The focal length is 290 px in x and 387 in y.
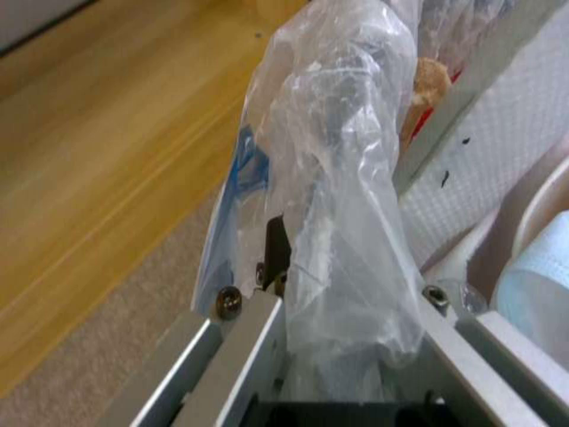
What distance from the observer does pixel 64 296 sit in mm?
355

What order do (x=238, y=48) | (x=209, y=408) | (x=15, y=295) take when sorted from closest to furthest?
(x=209, y=408) → (x=15, y=295) → (x=238, y=48)

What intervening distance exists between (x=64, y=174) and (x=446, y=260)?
449 mm

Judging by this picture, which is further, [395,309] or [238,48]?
[238,48]

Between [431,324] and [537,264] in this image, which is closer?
[431,324]

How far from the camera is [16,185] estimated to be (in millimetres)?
382

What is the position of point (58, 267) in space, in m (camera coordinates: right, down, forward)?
(-0.260, 0.046, 0.334)

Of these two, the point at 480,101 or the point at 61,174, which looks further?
the point at 61,174

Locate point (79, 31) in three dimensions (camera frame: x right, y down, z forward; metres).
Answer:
(-0.375, -0.252, 0.530)

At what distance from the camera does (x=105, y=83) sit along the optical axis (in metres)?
0.46

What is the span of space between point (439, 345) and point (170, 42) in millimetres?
541

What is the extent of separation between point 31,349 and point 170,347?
0.40m

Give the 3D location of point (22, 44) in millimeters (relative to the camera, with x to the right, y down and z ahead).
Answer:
(-510, -250, 567)

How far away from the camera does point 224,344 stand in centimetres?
7.9

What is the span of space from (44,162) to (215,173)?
231 millimetres

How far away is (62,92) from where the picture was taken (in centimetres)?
46.0

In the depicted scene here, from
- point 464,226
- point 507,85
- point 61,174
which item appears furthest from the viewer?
point 61,174

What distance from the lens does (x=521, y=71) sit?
0.10 metres

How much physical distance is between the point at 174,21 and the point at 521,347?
0.59 meters

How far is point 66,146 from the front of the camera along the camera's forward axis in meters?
0.41

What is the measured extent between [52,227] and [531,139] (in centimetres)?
45.0

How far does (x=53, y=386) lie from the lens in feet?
1.17

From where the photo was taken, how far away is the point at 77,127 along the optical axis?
0.42 meters
